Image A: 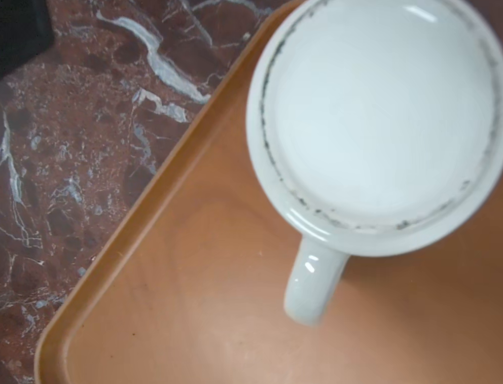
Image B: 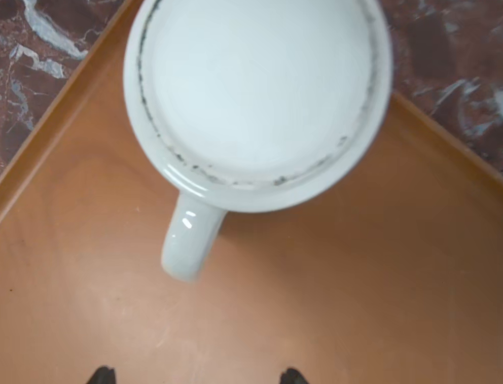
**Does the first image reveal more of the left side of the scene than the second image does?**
yes

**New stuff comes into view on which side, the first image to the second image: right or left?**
right

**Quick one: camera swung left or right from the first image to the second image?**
right

